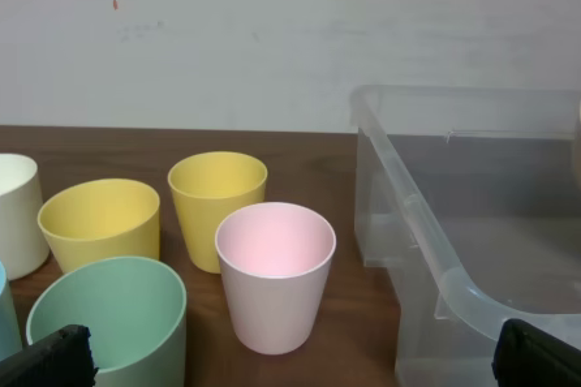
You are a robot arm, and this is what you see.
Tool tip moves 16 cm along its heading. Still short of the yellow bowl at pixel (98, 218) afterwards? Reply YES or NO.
YES

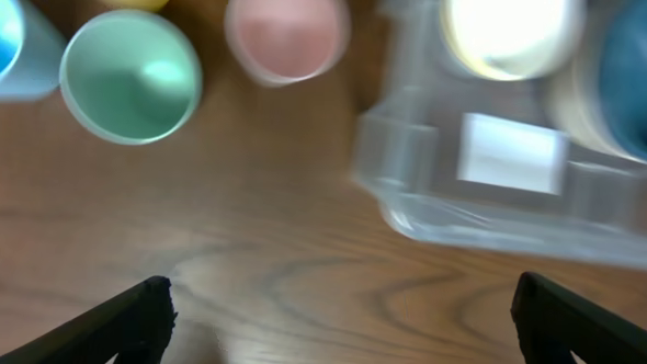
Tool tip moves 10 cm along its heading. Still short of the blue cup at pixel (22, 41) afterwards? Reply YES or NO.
YES

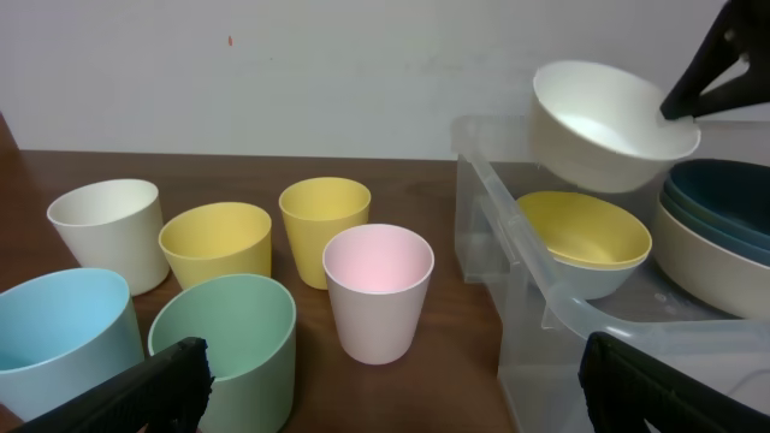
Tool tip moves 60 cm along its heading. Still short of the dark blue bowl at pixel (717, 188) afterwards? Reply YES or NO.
NO

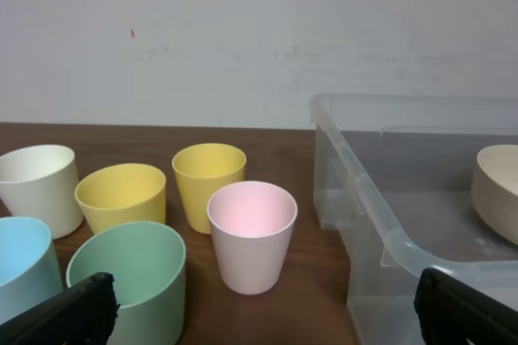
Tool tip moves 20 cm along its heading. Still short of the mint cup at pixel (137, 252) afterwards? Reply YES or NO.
NO

